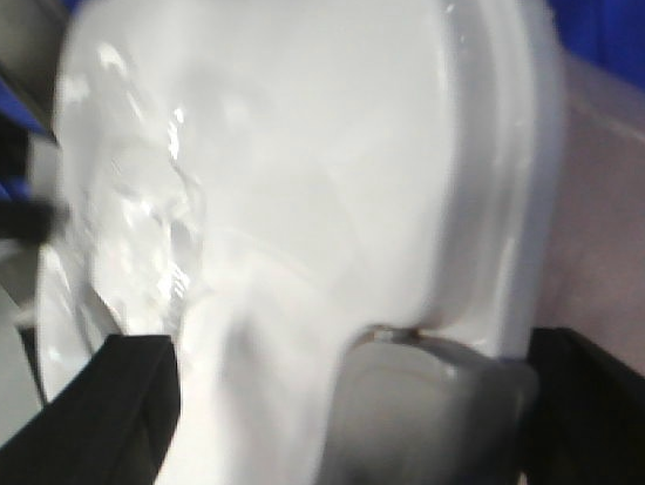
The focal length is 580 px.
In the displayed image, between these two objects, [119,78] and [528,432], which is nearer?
[528,432]

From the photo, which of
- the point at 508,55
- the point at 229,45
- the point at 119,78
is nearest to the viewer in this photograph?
the point at 508,55

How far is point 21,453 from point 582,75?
167 mm

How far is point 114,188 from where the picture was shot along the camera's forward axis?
0.194 m

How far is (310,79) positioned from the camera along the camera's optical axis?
0.114 metres

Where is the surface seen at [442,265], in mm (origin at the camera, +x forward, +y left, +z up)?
(91, -19, -4)

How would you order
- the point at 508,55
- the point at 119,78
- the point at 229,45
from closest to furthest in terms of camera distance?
the point at 508,55
the point at 229,45
the point at 119,78

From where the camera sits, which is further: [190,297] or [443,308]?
[190,297]

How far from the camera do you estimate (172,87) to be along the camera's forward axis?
0.528 feet

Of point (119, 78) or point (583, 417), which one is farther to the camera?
point (119, 78)

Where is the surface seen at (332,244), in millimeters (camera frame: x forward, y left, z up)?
(113, -2, 0)

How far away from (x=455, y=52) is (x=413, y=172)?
0.065ft

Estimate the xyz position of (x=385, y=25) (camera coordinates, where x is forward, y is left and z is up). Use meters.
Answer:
(0.096, -0.011, 0.037)

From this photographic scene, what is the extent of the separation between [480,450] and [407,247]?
0.032 meters

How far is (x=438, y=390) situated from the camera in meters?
0.083

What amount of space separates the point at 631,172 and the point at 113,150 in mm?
161

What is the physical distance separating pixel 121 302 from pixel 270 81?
109 millimetres

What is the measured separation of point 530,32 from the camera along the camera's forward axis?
0.280ft

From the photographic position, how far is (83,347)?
0.776ft

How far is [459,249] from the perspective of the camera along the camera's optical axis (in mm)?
90

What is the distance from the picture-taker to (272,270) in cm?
13.1

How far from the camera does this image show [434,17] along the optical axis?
89mm

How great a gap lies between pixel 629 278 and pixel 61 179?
214 mm
